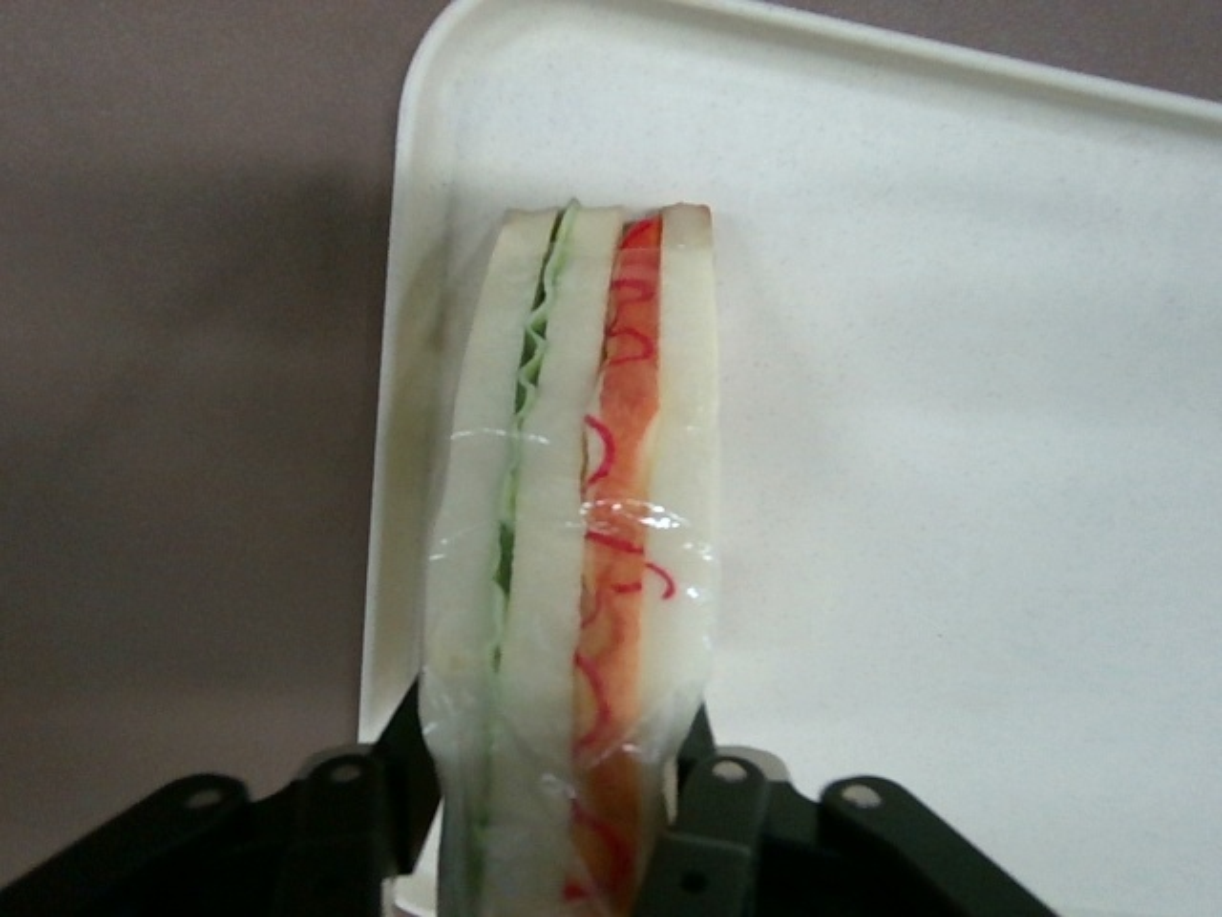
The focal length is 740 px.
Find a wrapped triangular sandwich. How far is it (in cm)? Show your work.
Position in the image: (575, 575)
Edges: (431, 551), (716, 570)
Size in pixels = √((716 - 431)² + (570 - 551)²) = 286 px
Actual size ≈ 4.8 cm
Depth = focal length × actual size / size in pixels = 740 × 4.8 / 286 = 12.4 cm
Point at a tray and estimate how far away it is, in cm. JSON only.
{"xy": [955, 383], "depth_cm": 18.9}
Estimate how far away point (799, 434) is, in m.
0.191
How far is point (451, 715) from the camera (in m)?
0.117
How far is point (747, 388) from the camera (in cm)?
18.6
